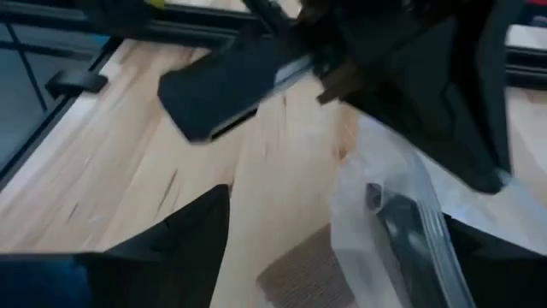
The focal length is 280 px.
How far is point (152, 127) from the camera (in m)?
0.259
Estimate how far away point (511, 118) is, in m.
0.307
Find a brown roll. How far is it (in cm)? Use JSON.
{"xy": [304, 269], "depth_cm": 19.4}
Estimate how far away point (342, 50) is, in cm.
9.4
